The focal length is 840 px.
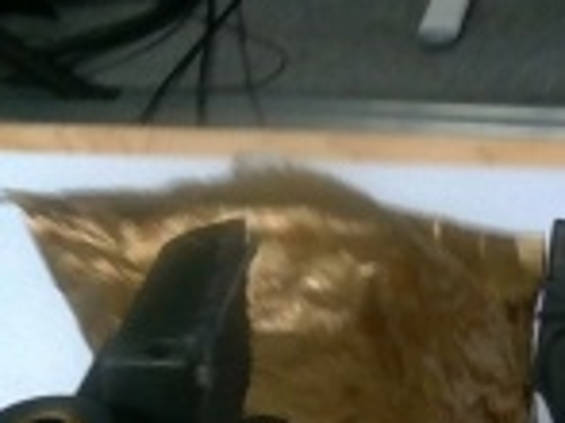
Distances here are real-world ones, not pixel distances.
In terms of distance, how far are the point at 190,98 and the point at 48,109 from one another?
0.971 ft

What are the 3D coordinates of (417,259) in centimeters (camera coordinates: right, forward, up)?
(1.7, 10.2, -0.6)

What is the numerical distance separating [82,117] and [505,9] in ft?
2.62

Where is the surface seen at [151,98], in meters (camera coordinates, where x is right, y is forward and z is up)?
(-0.241, 1.580, 0.210)

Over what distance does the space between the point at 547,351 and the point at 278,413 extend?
0.05 metres

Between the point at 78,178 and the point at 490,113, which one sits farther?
the point at 490,113

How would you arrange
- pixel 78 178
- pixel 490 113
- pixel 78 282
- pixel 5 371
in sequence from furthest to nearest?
pixel 490 113, pixel 78 178, pixel 5 371, pixel 78 282

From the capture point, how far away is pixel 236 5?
1.72m

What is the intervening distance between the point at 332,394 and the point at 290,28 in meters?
1.53

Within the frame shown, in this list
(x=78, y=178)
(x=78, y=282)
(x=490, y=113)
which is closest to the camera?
(x=78, y=282)

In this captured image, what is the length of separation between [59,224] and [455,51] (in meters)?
1.38

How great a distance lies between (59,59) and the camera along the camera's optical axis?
167.8 cm

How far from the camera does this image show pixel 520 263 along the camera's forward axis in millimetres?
93

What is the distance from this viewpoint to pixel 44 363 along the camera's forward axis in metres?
0.37

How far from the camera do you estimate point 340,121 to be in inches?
54.96

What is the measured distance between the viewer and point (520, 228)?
346mm

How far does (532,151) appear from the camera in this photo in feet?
1.26

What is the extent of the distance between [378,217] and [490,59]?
134.2 centimetres

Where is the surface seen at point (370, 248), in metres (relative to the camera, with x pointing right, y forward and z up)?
(0.013, 0.126, -0.006)

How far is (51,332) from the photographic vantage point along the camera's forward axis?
1.240 ft

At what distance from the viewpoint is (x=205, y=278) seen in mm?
90
